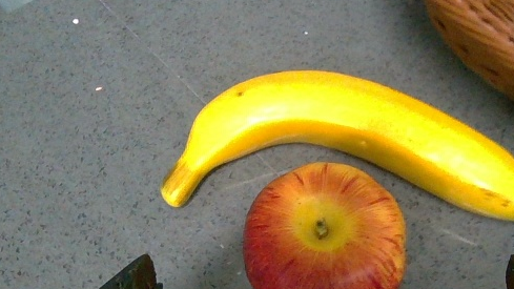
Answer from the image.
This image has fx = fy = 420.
1. If the robot must leave behind whichever item appears nearer the top of the photo, which of the banana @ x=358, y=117 or the apple does it take?
The apple.
2. Which side of the frame, left or right, holds the banana?
Right.
3. Turning the camera which way, left or right, would fail to move the banana toward the centre of the frame?
Left.
